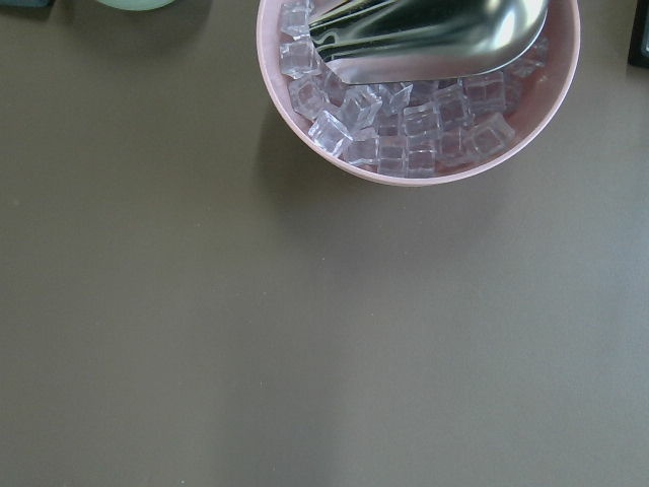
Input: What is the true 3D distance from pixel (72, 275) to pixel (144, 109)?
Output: 15.0 cm
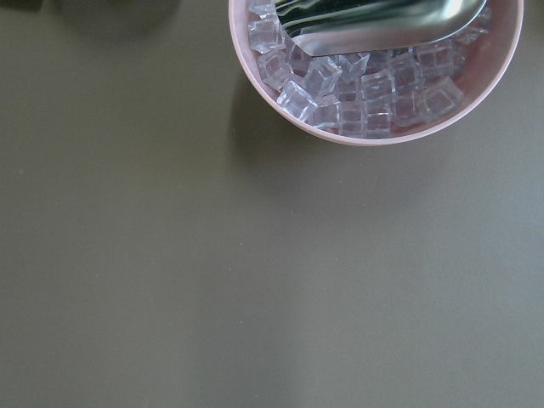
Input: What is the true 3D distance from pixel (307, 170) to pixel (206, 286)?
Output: 13.9 cm
